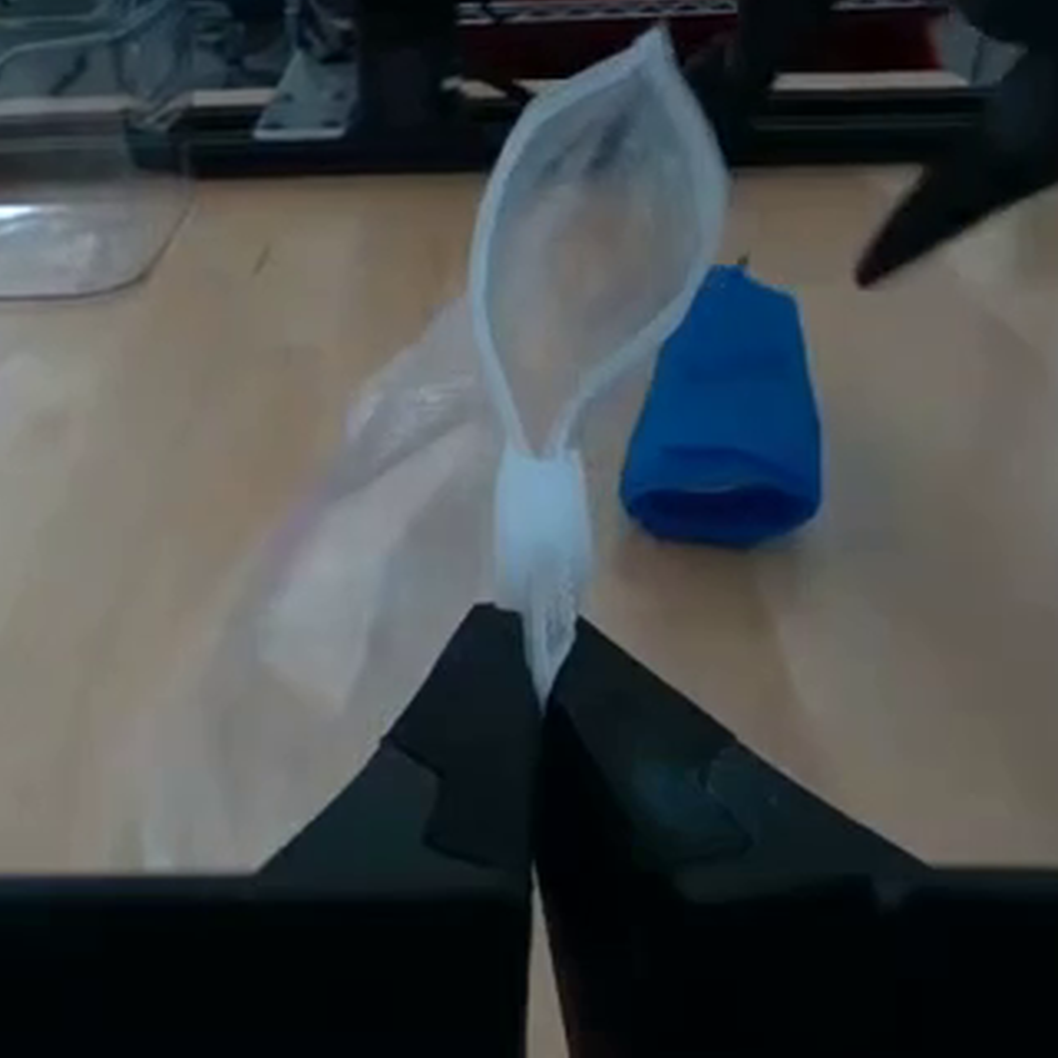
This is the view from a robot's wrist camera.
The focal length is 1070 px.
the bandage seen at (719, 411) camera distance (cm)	29.6
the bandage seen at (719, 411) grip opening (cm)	4.8
